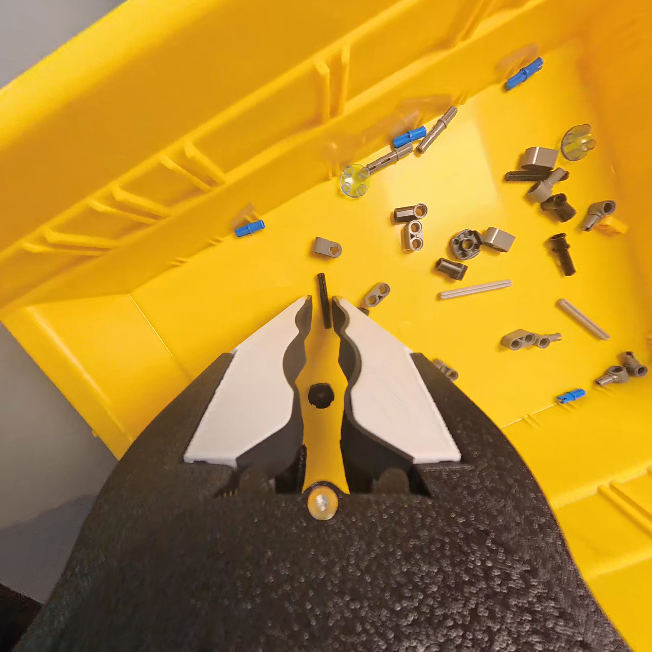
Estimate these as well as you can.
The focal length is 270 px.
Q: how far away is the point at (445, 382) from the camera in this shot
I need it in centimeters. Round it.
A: 8 cm
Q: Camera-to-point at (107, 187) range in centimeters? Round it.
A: 7 cm
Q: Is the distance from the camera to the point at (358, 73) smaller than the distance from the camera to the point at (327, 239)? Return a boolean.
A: true
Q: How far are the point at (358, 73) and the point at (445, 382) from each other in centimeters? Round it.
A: 10 cm
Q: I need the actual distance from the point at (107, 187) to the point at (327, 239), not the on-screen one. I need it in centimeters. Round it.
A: 10 cm
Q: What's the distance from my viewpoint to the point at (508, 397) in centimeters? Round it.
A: 17 cm
